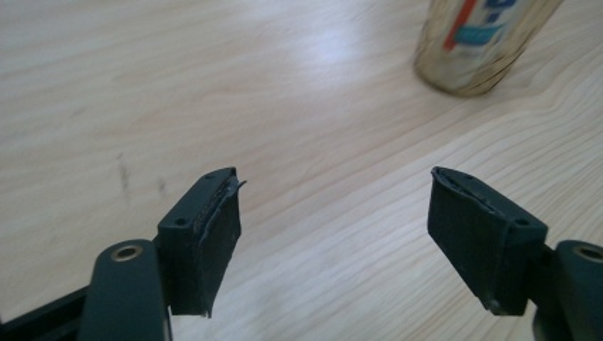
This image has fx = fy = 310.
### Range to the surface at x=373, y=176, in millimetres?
Roughly 203mm

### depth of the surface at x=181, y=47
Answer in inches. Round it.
Roughly 11in

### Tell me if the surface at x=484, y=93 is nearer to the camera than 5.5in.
Nope

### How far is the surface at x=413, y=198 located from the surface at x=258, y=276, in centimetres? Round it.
Roughly 11cm

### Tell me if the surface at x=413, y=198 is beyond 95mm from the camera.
Yep

